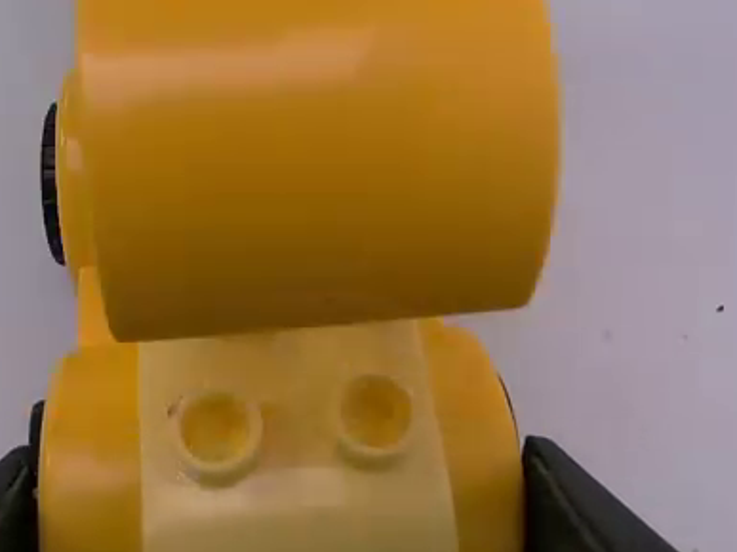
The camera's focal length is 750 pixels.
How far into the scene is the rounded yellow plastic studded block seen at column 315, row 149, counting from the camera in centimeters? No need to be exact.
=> 5
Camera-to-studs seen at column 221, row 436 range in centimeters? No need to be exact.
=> 7
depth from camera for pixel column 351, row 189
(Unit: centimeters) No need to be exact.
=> 5
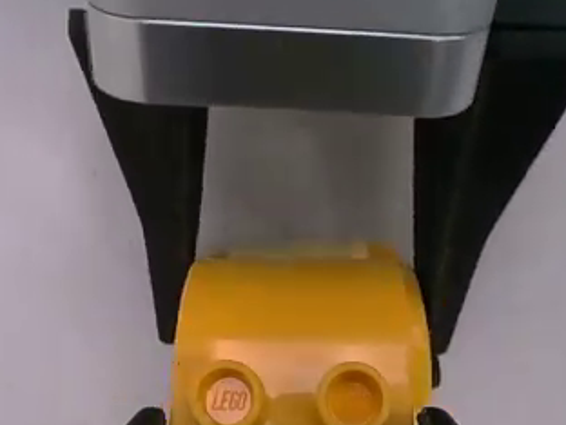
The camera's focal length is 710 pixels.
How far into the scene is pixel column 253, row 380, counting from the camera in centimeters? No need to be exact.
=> 9
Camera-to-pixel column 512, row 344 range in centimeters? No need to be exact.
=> 19
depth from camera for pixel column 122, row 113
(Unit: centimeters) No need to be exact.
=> 13
